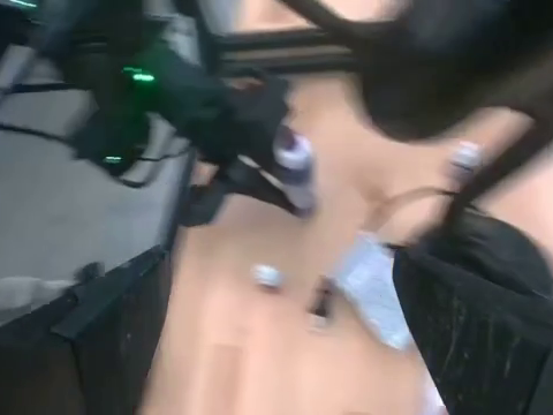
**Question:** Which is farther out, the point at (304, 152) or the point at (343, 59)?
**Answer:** Of the point at (304, 152) and the point at (343, 59), the one with the larger depth is the point at (343, 59).

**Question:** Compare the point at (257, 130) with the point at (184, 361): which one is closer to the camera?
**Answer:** Of the point at (257, 130) and the point at (184, 361), the shallower in depth is the point at (257, 130).

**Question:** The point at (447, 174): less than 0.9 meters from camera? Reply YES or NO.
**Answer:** YES

